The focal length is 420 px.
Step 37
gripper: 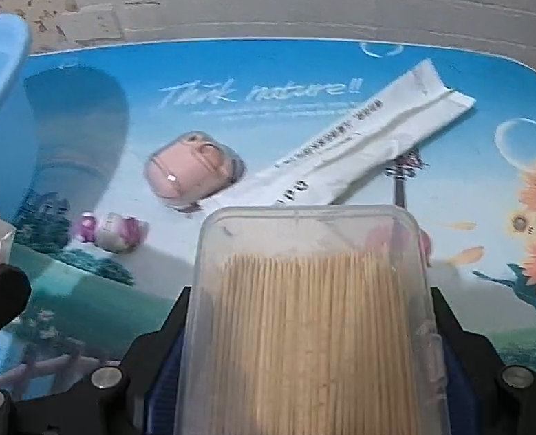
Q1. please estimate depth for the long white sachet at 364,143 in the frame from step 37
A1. 23.9 centimetres

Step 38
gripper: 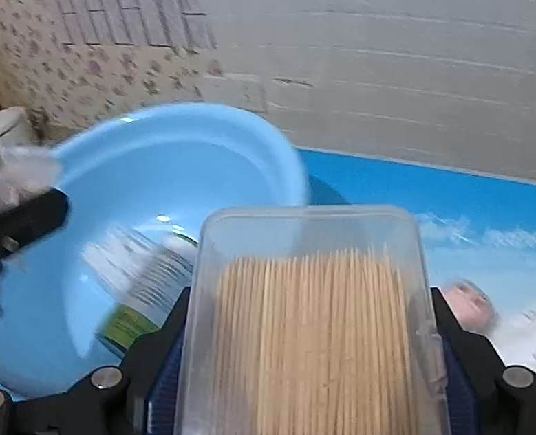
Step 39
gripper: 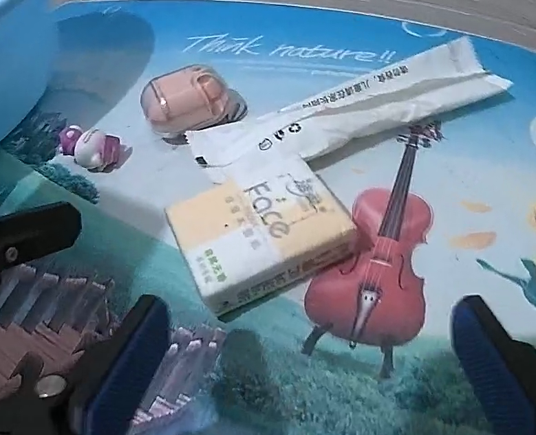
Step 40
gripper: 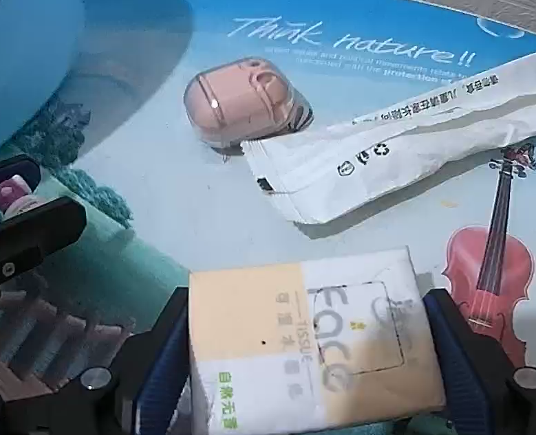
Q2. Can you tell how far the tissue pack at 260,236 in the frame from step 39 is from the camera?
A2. 15.3 centimetres

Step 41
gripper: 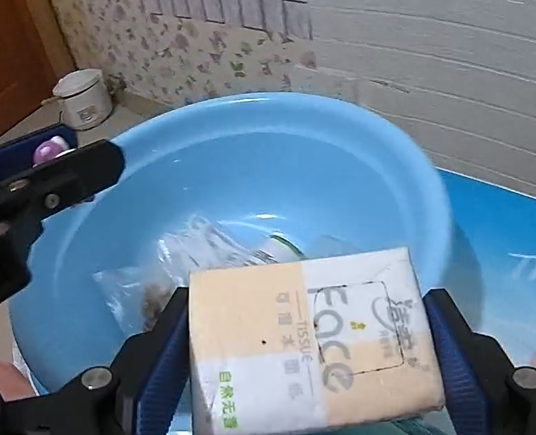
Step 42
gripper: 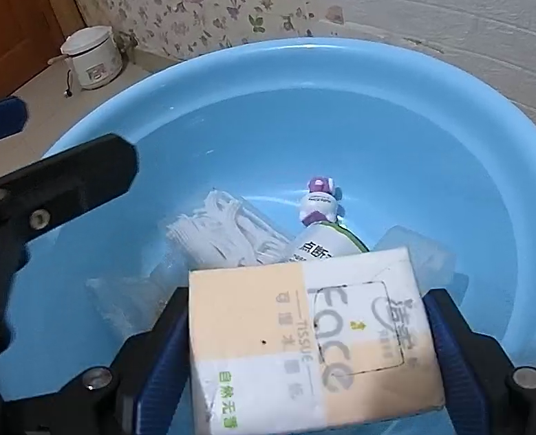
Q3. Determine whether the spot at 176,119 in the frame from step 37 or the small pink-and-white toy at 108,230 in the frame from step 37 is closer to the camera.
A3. the small pink-and-white toy at 108,230 in the frame from step 37

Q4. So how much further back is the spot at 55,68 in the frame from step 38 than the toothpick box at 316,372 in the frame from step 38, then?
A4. 125.3 centimetres

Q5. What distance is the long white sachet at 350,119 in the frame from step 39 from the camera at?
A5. 19.8 centimetres

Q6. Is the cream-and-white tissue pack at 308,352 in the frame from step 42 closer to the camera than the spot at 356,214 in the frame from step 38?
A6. yep

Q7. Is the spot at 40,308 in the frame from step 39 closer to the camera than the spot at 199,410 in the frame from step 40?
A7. nope

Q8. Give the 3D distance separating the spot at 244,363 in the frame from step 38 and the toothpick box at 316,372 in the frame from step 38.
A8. 1.8 centimetres

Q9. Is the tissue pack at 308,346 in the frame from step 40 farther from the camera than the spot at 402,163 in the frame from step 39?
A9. nope

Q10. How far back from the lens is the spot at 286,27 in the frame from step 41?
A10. 91.6 centimetres

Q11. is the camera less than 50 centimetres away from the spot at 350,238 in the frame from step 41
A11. yep

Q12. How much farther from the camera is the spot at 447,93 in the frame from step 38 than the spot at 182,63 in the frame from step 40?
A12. 48.4 centimetres

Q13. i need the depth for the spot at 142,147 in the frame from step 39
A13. 22.7 centimetres

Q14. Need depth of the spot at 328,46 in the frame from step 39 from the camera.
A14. 27.4 centimetres

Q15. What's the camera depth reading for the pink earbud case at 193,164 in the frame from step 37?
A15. 23.3 centimetres

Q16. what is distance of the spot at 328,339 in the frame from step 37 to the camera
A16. 10.1 centimetres

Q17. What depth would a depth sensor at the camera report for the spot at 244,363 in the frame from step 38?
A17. 10.0 centimetres

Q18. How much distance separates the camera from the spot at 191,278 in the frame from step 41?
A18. 11.4 centimetres

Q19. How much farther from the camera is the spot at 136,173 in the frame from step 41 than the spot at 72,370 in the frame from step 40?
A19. 17.6 centimetres

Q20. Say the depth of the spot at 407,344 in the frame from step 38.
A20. 9.6 centimetres

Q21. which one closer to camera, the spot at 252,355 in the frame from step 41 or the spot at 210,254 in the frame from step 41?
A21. the spot at 252,355 in the frame from step 41

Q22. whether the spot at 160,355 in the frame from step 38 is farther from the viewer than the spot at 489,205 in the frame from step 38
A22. nope

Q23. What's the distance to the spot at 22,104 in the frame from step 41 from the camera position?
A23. 201.3 centimetres

